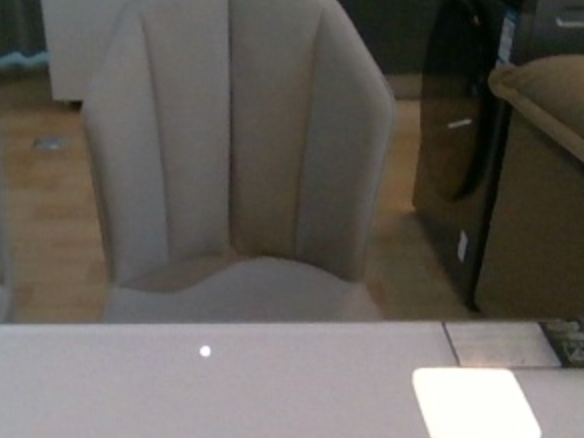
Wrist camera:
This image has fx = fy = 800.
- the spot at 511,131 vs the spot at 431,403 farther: the spot at 511,131
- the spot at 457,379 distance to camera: 0.72 m
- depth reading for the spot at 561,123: 1.63 m
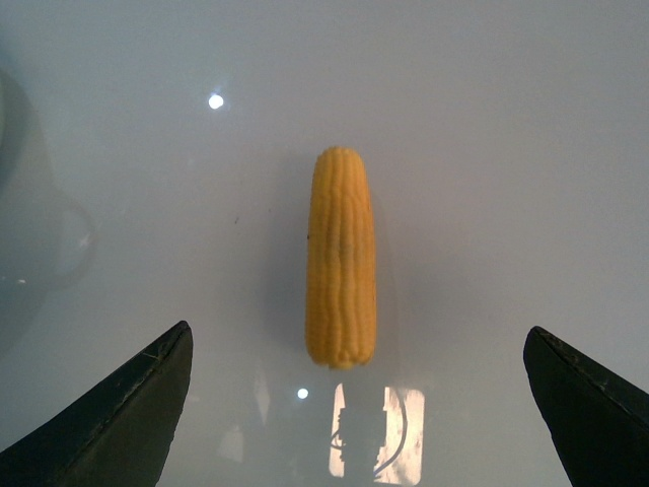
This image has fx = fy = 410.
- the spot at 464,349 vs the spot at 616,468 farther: the spot at 464,349
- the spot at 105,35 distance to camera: 0.38 m
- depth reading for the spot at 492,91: 0.34 m
